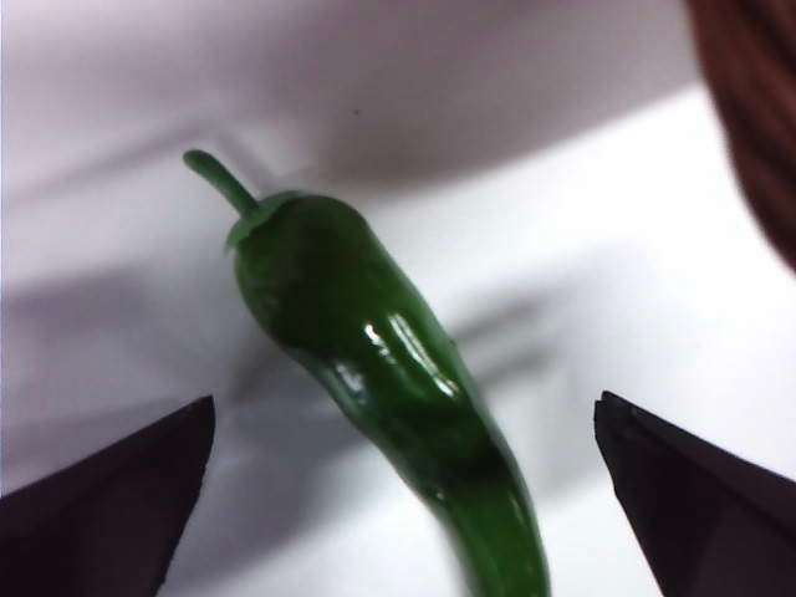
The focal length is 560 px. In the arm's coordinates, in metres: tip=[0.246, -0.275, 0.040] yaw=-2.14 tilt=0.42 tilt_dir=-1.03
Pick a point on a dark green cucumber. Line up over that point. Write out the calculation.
Dark green cucumber: pixel (372, 362)
Where the gripper would land: (407, 413)
Error right in the image ~ -0.010 m
Error up in the image ~ 0.014 m
Image right, in the arm's axes = (cos(yaw), sin(yaw)) = (cos(-2.14), sin(-2.14)) = (-0.539, -0.842)
Image up, in the arm's axes = (-sin(yaw), cos(yaw)) = (0.842, -0.539)
Move = error right * image right + error up * image up = -0.010 * (-0.539, -0.842) + 0.014 * (0.842, -0.539) = (0.017, 0.001) m
Target = tip + move = (0.246, -0.275) + (0.017, 0.001) = (0.263, -0.274) m
Length of the move = sqrt(0.017**2 + 0.001**2) = 0.017 m
Lined up before the move (within 0.02 m)? 0.017 < 0.02, so yes
